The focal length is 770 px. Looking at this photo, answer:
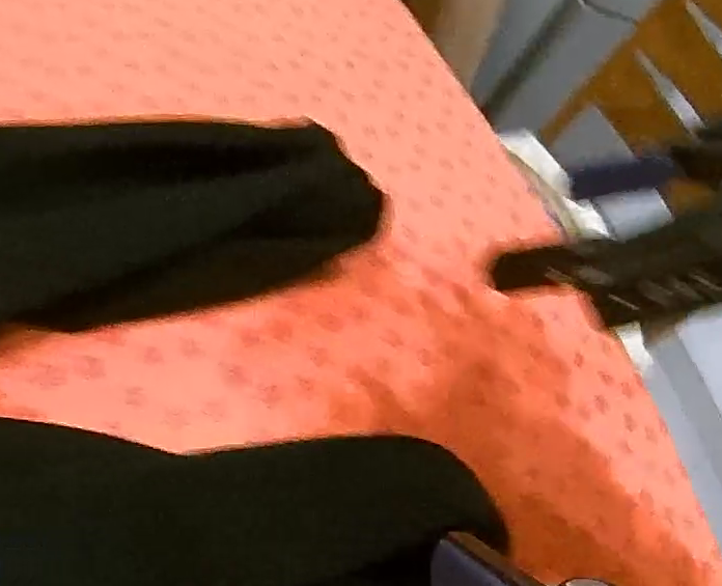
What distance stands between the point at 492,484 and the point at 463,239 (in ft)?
0.503

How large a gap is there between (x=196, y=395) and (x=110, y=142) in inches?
4.72

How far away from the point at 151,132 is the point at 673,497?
358 millimetres

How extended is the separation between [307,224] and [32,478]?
0.185m

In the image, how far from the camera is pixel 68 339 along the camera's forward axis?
0.303 meters

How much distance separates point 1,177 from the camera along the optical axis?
0.307 metres

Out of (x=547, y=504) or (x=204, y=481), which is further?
(x=547, y=504)

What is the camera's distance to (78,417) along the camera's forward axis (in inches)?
11.31

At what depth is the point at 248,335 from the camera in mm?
348

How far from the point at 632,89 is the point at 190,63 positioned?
898 mm

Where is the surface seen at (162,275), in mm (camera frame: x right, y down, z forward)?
(-87, -8, 329)

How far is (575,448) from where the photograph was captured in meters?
0.408

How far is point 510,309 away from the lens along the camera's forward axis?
1.445ft

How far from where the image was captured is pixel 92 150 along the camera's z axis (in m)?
0.324

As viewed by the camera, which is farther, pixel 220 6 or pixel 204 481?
pixel 220 6

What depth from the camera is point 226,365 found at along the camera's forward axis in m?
0.334

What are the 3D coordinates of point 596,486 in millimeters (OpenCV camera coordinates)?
(132, 103, 400)

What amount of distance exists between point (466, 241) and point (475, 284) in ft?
0.104

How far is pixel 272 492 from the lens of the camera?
0.925 feet

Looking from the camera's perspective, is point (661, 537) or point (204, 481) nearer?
point (204, 481)

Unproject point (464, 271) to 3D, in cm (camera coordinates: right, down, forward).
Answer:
(6.0, -1.3, 44.1)
